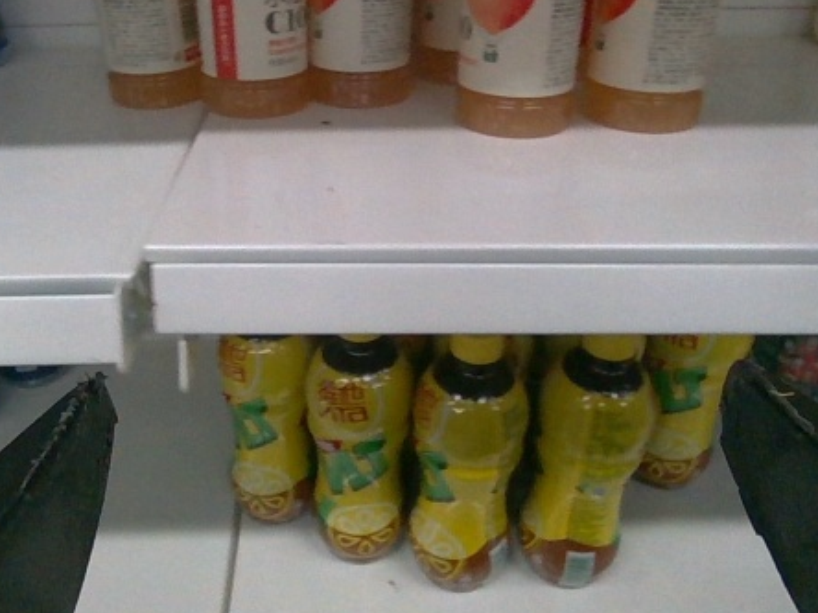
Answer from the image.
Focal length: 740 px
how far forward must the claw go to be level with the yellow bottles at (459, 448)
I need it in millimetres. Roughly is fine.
227

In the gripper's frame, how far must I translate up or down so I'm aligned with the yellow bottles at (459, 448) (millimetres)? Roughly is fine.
down: 244

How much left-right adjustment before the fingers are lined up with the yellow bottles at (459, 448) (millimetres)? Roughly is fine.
right: 58

